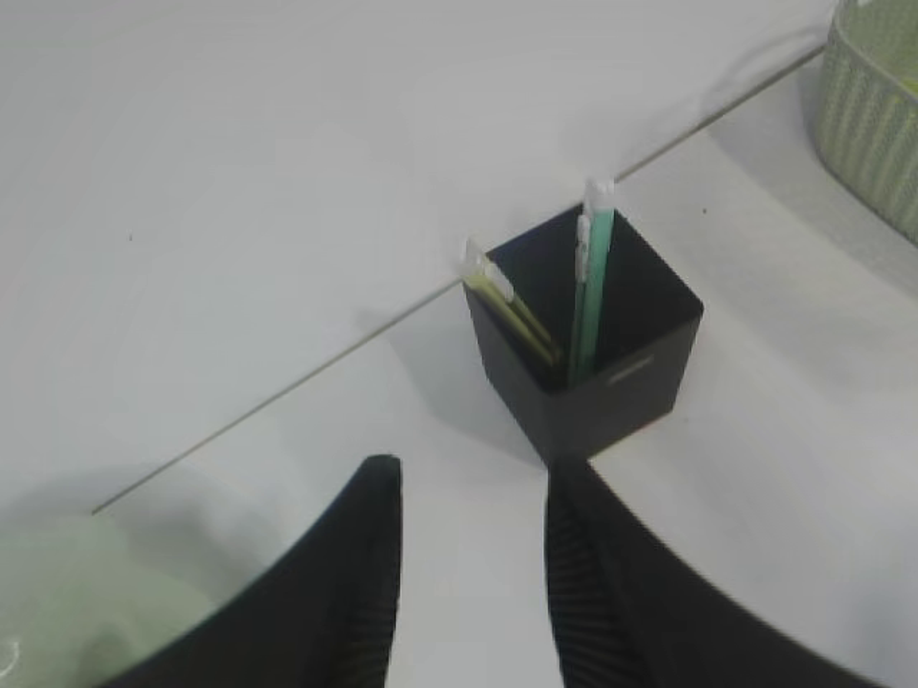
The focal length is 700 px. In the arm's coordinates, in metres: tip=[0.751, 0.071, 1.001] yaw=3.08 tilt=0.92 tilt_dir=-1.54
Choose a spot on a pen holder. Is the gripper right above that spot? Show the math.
Pen holder: pixel (617, 406)
Going straight down, the gripper lands at: (527, 660)
Gap right in the image ≈ 0.044 m
Gap up in the image ≈ 0.092 m
Image right, in the arm's axes = (cos(yaw), sin(yaw)) = (cos(3.08), sin(3.08)) = (-0.998, 0.062)
Image up, in the arm's axes = (-sin(yaw), cos(yaw)) = (-0.062, -0.998)
Move = gap right × image right + gap up × image up = 0.044 × (-0.998, 0.062) + 0.092 × (-0.062, -0.998) = (-0.050, -0.089) m
Goal = tip + move = (0.751, 0.071) + (-0.050, -0.089) = (0.701, -0.018) m
Distance to move = √((-0.050)² + (-0.089)²) = 0.102 m
Lined up (within 0.02 m)? 0.102 ≥ 0.02, so no
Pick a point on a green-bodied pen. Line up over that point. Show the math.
Green-bodied pen: pixel (591, 274)
Going straight down, the gripper lands at: (527, 660)
Gap right in the image ≈ 0.037 m
Gap up in the image ≈ 0.143 m
Image right, in the arm's axes = (cos(yaw), sin(yaw)) = (cos(3.08), sin(3.08)) = (-0.998, 0.062)
Image up, in the arm's axes = (-sin(yaw), cos(yaw)) = (-0.062, -0.998)
Move = gap right × image right + gap up × image up = 0.037 × (-0.998, 0.062) + 0.143 × (-0.062, -0.998) = (-0.046, -0.140) m
Goal = tip + move = (0.751, 0.071) + (-0.046, -0.140) = (0.705, -0.069) m
Distance to move = √((-0.046)² + (-0.140)²) = 0.147 m
Lined up already (within 0.02 m)? 0.147 ≥ 0.02, so no
